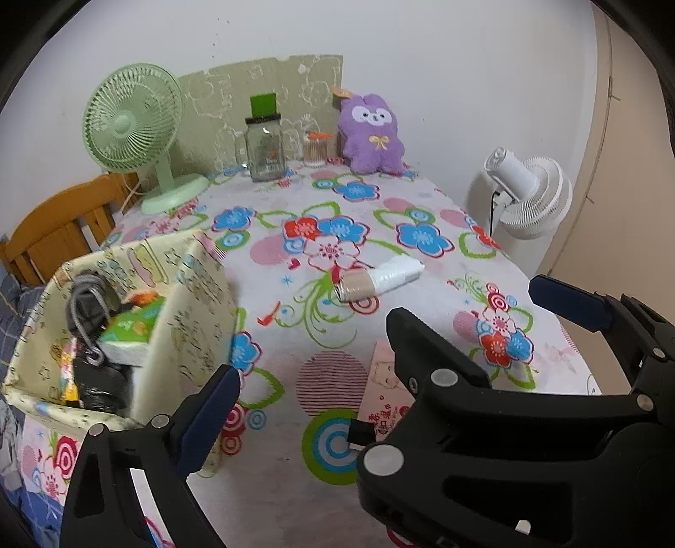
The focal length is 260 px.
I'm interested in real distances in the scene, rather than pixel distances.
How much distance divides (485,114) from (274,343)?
2.777ft

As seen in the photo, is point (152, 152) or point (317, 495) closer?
point (317, 495)

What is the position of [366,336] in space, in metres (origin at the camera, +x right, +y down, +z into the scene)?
(0.024, 0.037, 0.228)

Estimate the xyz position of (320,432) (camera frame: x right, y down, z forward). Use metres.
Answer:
(-0.014, 0.098, 0.167)

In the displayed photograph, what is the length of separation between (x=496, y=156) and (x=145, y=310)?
80.7cm

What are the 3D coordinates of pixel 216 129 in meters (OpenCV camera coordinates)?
(-0.303, -0.405, 0.486)

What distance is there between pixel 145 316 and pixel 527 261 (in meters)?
1.433

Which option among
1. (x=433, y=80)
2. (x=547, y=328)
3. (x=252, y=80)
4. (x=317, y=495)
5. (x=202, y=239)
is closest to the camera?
(x=317, y=495)

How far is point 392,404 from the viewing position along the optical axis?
6.82 inches

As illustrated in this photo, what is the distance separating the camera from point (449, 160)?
26.20 inches

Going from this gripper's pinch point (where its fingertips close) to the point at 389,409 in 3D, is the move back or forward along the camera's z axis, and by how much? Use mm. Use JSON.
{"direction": "forward", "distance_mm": 40}

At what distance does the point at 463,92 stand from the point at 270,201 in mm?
630

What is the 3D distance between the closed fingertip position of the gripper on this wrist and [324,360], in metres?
0.082

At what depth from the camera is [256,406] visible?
180 millimetres

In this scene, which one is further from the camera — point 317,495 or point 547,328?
point 547,328

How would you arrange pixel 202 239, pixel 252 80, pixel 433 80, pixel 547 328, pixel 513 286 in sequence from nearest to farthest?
1. pixel 202 239
2. pixel 547 328
3. pixel 513 286
4. pixel 252 80
5. pixel 433 80

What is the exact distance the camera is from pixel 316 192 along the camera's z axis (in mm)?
440

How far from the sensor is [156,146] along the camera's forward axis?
12.50 inches

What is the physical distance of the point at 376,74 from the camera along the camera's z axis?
46.3 cm

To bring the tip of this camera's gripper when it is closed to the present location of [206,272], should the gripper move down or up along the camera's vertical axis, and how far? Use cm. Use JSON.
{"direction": "up", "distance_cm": 5.1}

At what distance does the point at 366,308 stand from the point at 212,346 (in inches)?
5.69

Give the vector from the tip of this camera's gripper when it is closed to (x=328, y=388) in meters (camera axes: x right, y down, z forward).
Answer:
(-0.009, 0.038, 0.062)

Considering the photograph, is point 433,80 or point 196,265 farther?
point 433,80

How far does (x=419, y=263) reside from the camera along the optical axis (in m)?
0.266

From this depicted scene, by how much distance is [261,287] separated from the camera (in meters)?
0.268

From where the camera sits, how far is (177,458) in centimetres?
5.7

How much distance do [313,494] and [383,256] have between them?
258mm
